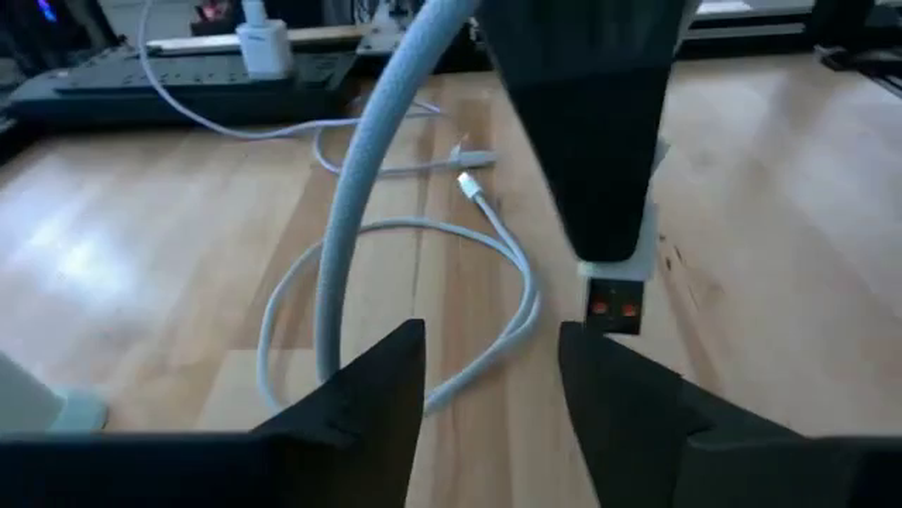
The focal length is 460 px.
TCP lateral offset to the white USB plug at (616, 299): Right 2.4cm
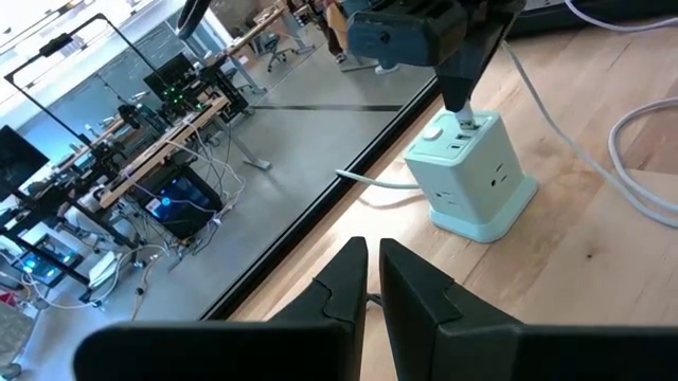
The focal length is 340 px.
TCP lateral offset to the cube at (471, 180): Right 9.0cm
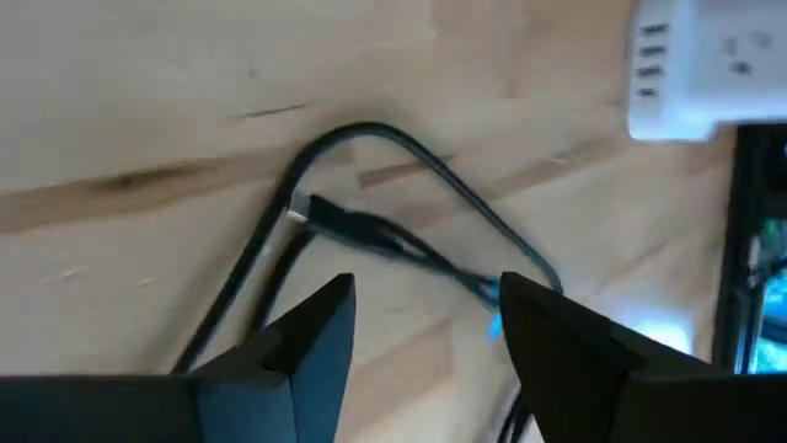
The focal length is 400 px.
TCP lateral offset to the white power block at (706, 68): Right 15.5cm
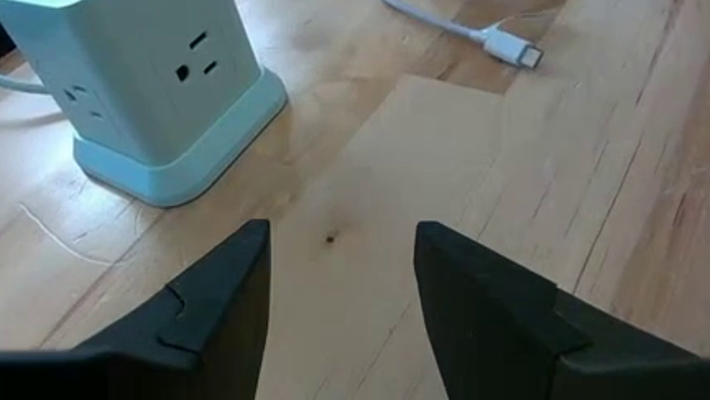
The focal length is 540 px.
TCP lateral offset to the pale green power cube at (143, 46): Left 6.3cm
